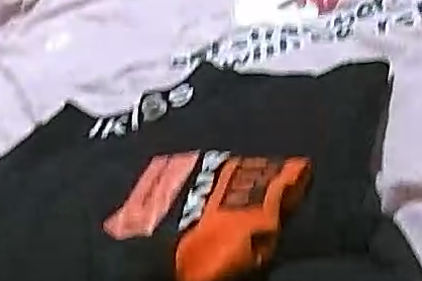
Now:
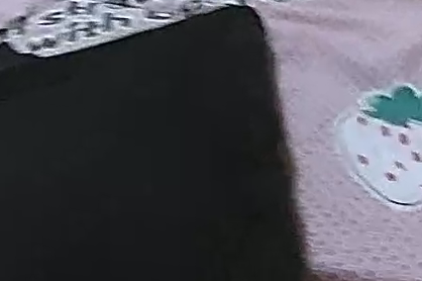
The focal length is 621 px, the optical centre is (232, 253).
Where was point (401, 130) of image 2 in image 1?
out of view
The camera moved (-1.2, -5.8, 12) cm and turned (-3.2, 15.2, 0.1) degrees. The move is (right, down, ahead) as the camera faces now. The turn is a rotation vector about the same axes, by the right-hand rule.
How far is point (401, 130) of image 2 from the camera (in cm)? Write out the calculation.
Match in image 1: out of view, so can't triangulate
Depth ≈ 25.3 cm
